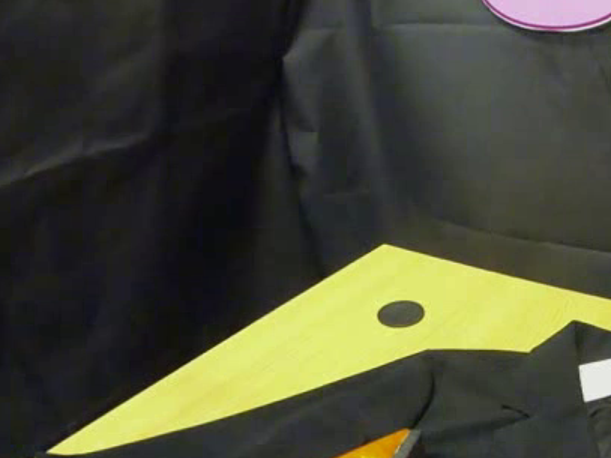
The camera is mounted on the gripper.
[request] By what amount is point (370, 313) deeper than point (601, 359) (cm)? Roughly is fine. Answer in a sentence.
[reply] From the camera, point (370, 313) is more distant than point (601, 359) by 19 cm.
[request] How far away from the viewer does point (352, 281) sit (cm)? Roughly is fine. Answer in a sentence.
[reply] From the lens, point (352, 281) is about 66 cm away.
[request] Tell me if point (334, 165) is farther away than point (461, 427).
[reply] yes
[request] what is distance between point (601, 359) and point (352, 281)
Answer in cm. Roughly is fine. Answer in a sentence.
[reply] As the crow flies, point (601, 359) to point (352, 281) is 35 cm.
